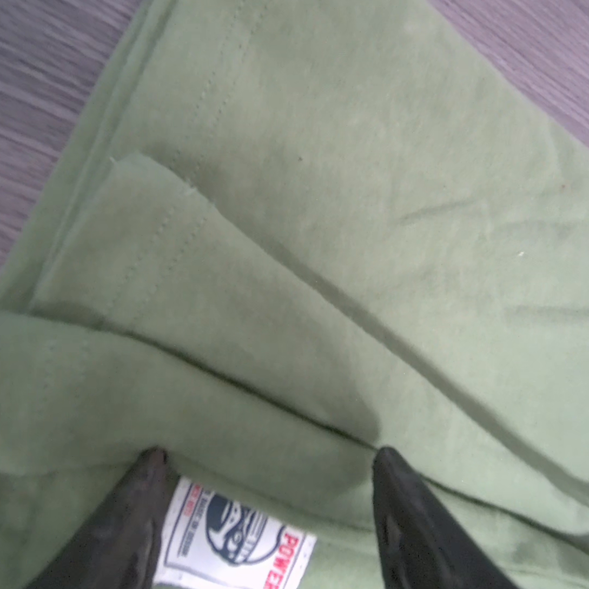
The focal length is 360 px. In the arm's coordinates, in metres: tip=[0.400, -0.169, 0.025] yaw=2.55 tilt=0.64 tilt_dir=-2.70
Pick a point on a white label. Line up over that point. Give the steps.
White label: pixel (233, 549)
Where the gripper would land: (252, 469)
Offset right in the picture ≈ -0.004 m
Offset up in the picture ≈ -0.021 m
Picture right, in the arm's axes = (cos(yaw), sin(yaw)) = (cos(2.55), sin(2.55)) = (-0.830, 0.558)
Picture up, in the arm's axes = (-sin(yaw), cos(yaw)) = (-0.558, -0.830)
Move = offset right * picture right + offset up * picture up = -0.004 * (-0.830, 0.558) + (-0.021) * (-0.558, -0.830) = (0.015, 0.015) m
Target = tip + move = (0.400, -0.169) + (0.015, 0.015) = (0.415, -0.154) m
Length of the move = sqrt(0.015^2 + 0.015^2) = 0.021 m
Lined up before moving (within 0.02 m)? 0.021 >= 0.02, so no
